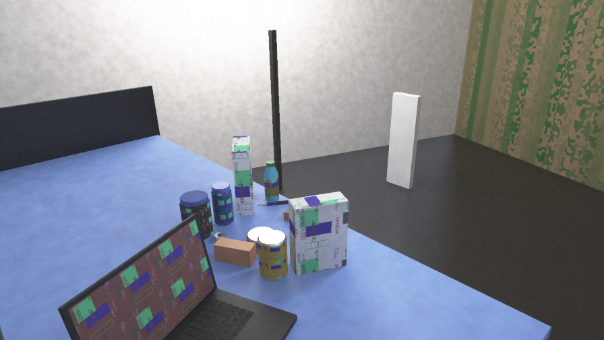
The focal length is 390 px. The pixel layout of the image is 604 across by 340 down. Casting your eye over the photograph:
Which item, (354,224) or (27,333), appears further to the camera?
(354,224)

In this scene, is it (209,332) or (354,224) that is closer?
(209,332)

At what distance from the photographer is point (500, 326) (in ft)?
2.797

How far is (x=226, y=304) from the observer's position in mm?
908

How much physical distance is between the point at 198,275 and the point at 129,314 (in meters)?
0.191

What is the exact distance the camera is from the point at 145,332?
0.767m

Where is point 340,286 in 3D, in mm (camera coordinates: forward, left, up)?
(980, -97, -290)

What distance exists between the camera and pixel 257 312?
886mm

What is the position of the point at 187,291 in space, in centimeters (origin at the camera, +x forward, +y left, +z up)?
(86.9, 25.4, -26.9)

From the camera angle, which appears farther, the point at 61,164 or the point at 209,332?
the point at 61,164

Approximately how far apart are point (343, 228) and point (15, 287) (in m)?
0.842

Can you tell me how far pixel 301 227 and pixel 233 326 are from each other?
273mm

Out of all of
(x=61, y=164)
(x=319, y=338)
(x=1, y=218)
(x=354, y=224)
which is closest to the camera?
(x=319, y=338)

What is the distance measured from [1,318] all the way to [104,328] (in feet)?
1.318

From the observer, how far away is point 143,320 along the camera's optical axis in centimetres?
76.3

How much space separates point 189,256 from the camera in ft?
2.873

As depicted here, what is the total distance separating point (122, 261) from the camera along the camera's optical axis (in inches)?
42.86

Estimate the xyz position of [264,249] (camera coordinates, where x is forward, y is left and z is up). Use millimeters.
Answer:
(965, 92, -194)

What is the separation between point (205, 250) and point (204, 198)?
0.818 ft

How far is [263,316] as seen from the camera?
2.868 ft

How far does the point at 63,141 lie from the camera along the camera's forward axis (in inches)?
72.19

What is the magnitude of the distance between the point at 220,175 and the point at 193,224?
2.449 feet

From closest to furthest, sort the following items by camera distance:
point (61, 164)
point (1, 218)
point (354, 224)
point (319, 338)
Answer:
point (319, 338) → point (1, 218) → point (61, 164) → point (354, 224)
